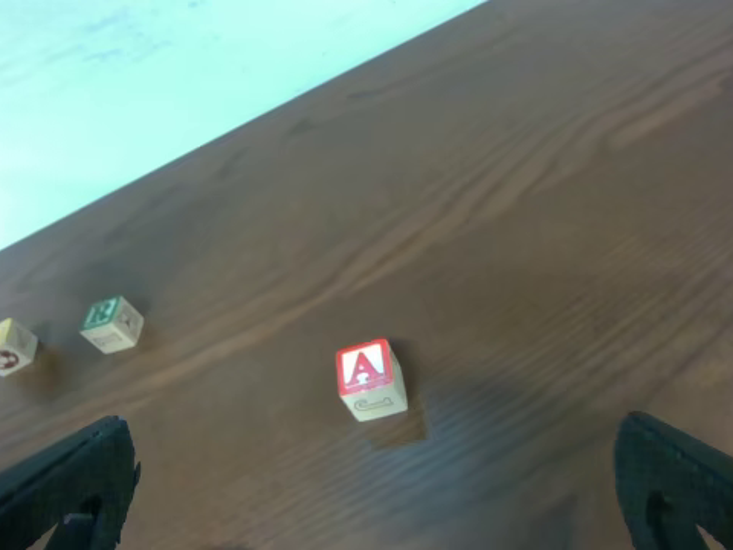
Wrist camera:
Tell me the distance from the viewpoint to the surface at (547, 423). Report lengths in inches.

9.6 inches

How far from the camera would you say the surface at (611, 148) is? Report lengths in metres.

0.360 metres

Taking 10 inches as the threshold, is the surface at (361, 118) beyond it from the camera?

yep

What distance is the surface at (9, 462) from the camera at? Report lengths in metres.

0.343 metres

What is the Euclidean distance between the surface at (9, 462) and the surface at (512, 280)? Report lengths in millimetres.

364 millimetres

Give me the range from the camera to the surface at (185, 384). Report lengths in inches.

13.3 inches

